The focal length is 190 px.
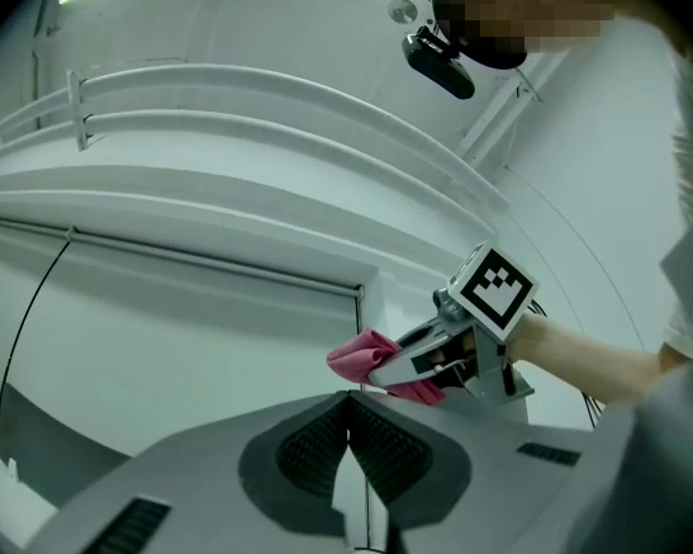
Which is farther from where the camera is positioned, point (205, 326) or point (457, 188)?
point (457, 188)

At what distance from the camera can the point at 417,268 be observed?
3.702 feet

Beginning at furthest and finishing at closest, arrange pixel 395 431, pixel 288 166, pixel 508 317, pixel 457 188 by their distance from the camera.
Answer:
pixel 457 188 > pixel 288 166 > pixel 508 317 > pixel 395 431

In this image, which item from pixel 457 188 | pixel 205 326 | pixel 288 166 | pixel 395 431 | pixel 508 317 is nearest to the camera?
pixel 395 431

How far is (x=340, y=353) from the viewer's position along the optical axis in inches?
8.38

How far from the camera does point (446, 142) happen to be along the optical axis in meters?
1.441

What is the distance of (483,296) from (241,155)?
1.080 metres

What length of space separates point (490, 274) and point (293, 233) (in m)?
0.806

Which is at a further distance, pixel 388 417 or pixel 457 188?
pixel 457 188

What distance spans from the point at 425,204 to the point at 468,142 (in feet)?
3.483

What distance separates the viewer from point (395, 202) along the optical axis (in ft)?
4.031

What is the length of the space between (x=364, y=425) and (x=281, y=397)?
68.5cm

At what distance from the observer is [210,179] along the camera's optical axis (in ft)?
2.399

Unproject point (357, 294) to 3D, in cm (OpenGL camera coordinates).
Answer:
(6.1, -9.5, -102.0)

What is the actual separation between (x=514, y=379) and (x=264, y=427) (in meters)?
0.239

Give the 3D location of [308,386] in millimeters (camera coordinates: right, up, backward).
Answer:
(-150, -427, -670)

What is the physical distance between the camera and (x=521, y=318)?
0.133m

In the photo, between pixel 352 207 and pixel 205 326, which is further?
pixel 352 207

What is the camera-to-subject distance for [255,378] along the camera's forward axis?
61.1cm

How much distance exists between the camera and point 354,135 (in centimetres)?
147.2

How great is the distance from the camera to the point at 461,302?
15.2 centimetres

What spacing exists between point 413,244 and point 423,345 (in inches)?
39.80

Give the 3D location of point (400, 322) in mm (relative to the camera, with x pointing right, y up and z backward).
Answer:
(233, -193, -781)
